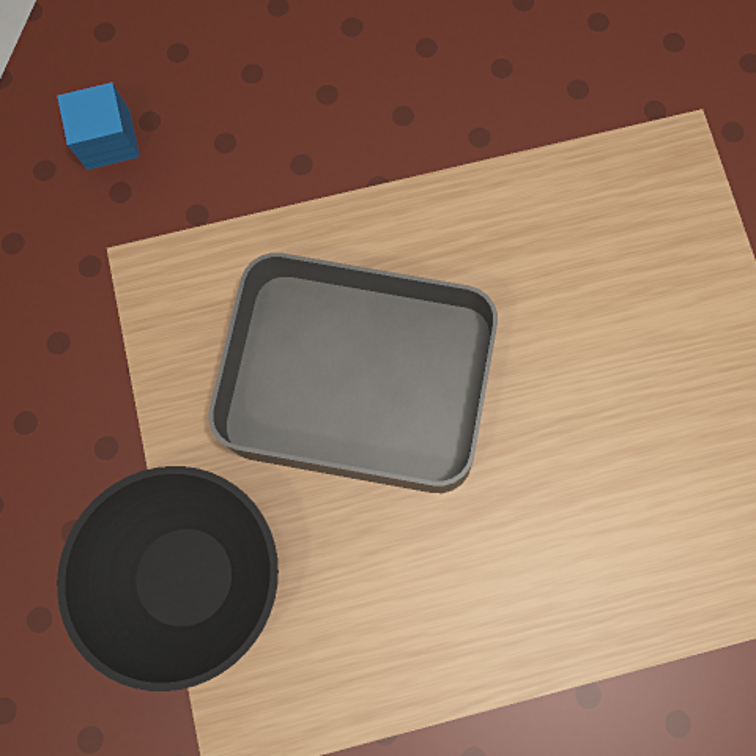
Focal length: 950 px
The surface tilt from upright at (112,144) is 0 degrees.
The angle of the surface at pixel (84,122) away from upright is 90 degrees.
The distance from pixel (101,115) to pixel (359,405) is 20 cm.
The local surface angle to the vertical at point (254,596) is 39 degrees.
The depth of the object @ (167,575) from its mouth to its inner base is 3 cm.
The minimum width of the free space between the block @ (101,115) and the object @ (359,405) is 10 cm.
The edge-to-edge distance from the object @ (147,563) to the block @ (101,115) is 17 cm.
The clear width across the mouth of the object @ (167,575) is 9 cm.
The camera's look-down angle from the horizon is 76 degrees.
